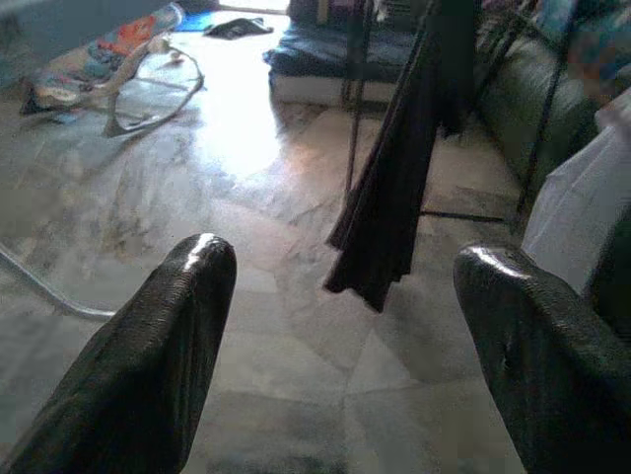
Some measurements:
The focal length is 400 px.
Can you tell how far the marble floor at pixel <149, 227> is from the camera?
46.5 inches

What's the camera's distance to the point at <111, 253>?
43.0 inches

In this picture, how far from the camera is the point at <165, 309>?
2.6 inches

